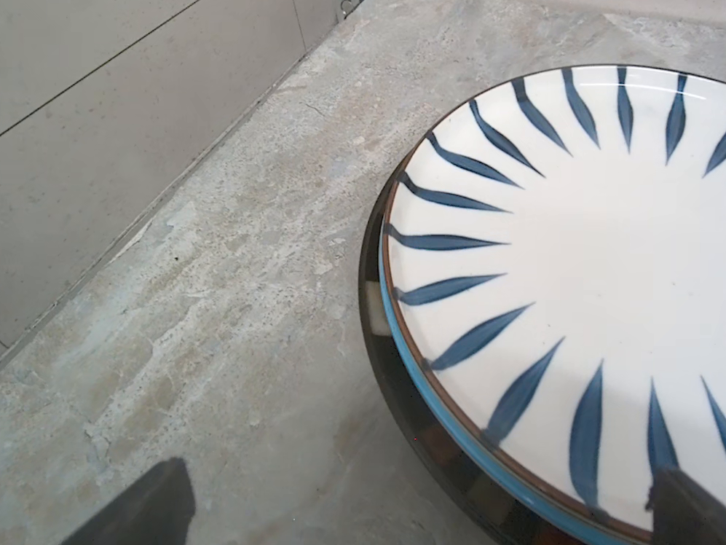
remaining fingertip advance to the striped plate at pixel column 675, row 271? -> About 91 millimeters, forward only.
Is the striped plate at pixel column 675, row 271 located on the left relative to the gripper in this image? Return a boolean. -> False
